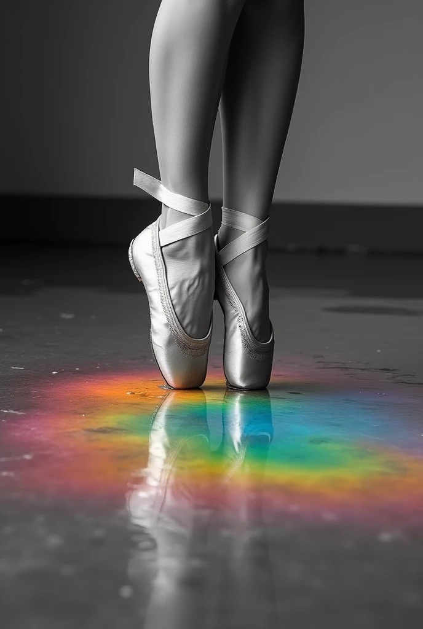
nearer to lens (the white ribbon strap @ column 177, row 204 / point column 209, row 512) - point column 209, row 512
the satin pointe shoe @ column 152, row 272 depth - 166 cm
distance camera to point column 238, row 209 - 171 cm
point column 59, row 432 observed depth - 144 cm
3D distance between the white ribbon strap @ column 177, row 204 and the satin pointe shoe @ column 152, row 272 - 9 cm
point column 238, row 209 ↔ point column 209, row 512 distance - 57 cm
